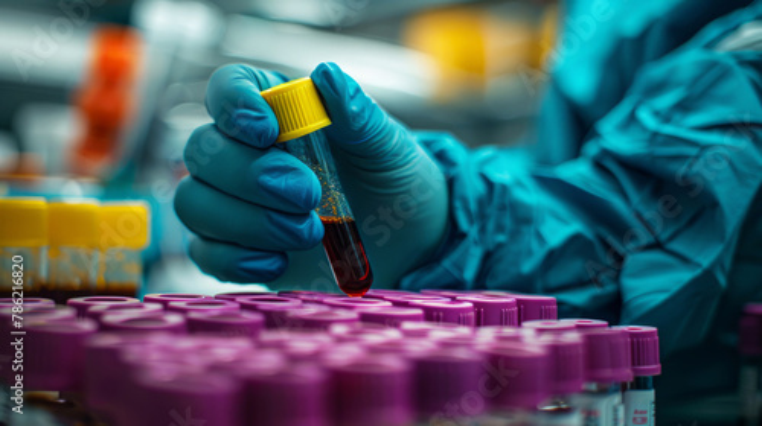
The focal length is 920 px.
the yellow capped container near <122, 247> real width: 0.8 inches
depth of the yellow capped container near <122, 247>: 15.6 inches
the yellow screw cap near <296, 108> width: 0.8 inches
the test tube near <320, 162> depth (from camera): 13.5 inches
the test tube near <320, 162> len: 3.2 inches
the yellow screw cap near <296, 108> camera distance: 12.2 inches
